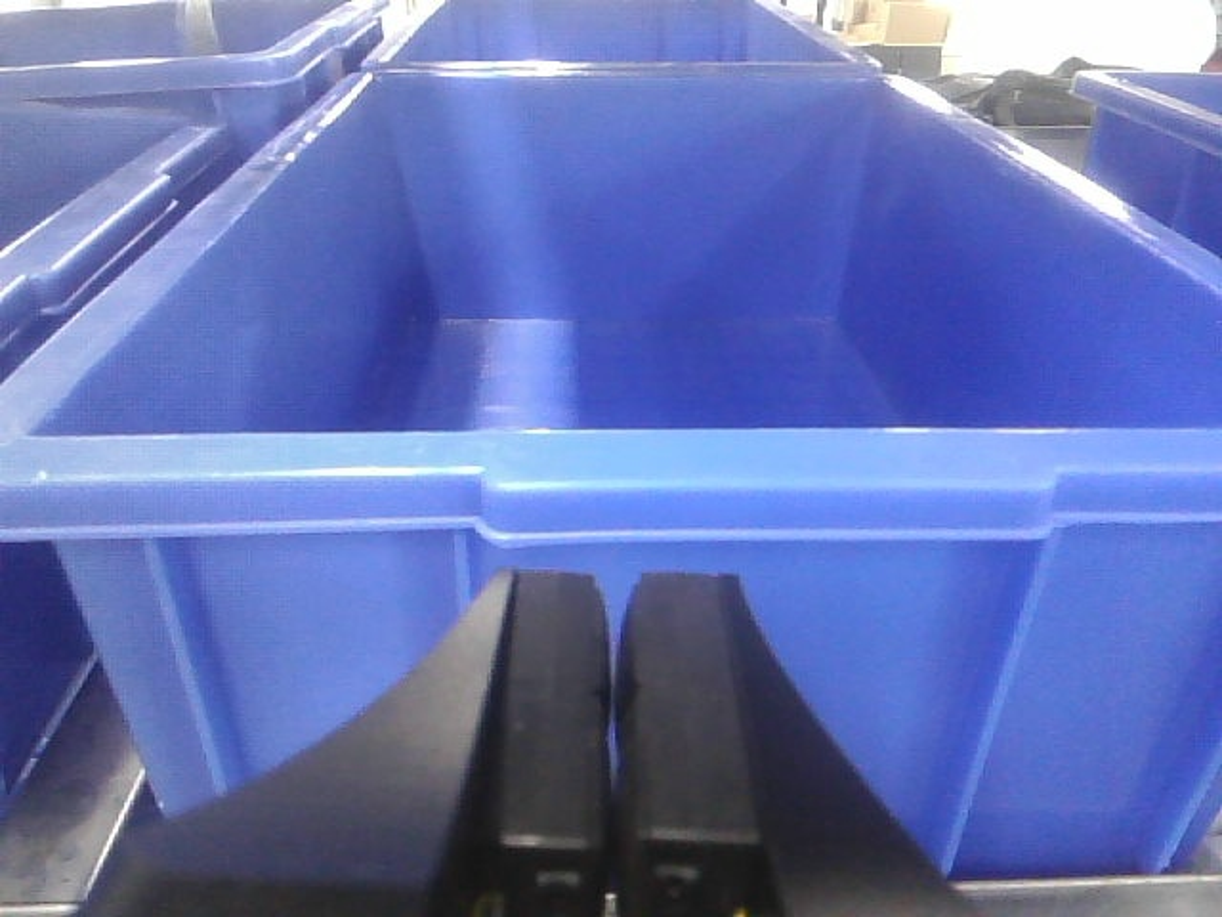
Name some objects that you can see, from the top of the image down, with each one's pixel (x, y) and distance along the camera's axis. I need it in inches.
blue plastic bin: [1156, 140]; 21.3 in
blue plastic bin: [83, 193]; 19.9 in
blue plastic bin: [946, 407]; 18.9 in

